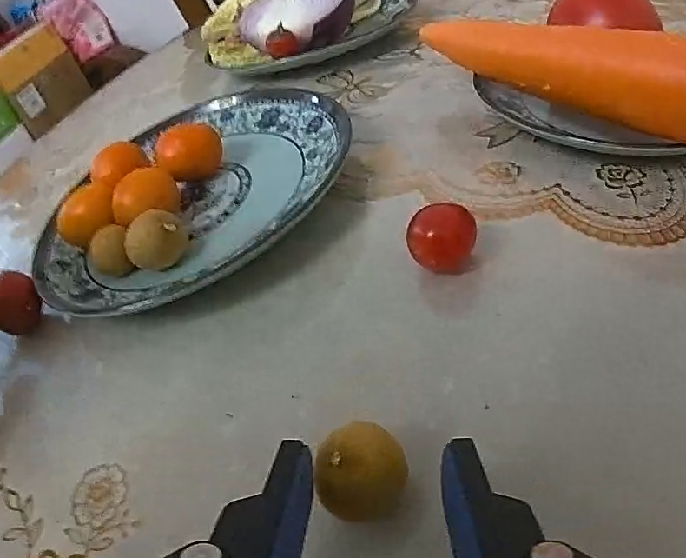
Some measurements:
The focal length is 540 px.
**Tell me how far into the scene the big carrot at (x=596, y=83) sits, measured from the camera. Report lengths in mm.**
About 185mm from the camera.

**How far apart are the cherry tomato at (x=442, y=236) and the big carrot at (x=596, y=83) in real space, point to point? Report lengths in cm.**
Roughly 9.3cm.

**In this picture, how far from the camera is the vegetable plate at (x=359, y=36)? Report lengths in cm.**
About 34.6cm.

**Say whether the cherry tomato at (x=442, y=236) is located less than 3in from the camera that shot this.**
No

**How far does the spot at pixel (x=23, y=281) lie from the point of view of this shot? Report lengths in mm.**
About 223mm from the camera.

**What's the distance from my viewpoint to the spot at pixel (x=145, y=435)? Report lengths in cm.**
Close to 17.2cm.

